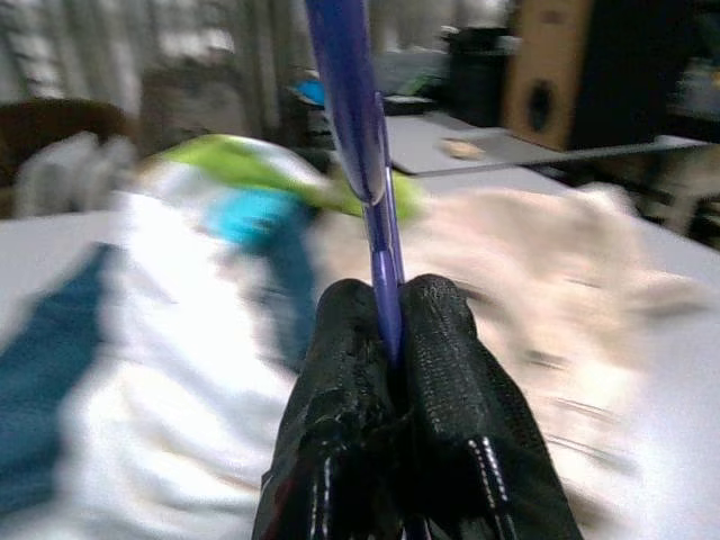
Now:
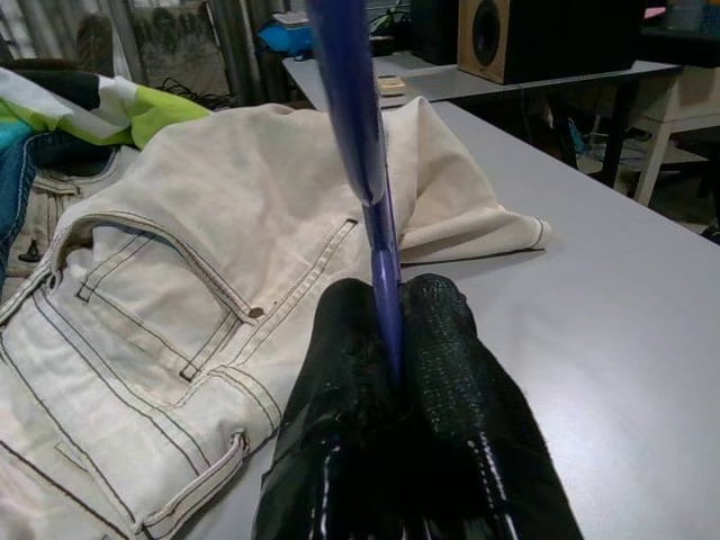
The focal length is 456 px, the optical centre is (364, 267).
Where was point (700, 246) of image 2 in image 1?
out of view
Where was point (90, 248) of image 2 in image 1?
hidden
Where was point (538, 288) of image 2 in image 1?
out of view
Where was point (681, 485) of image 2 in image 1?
out of view
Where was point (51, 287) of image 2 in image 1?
hidden
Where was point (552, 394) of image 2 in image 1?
out of view
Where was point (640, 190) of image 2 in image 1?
hidden
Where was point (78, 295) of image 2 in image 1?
hidden
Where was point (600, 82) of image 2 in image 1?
[640, 153]
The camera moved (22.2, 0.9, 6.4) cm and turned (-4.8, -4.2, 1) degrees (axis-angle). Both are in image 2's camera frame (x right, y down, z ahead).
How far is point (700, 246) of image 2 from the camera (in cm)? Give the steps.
Same point in image 1: out of view, so can't triangulate
Estimated depth ≈ 34.2 cm
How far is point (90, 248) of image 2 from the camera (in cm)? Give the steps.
Same point in image 1: hidden, so can't triangulate
Estimated depth ≈ 25.2 cm
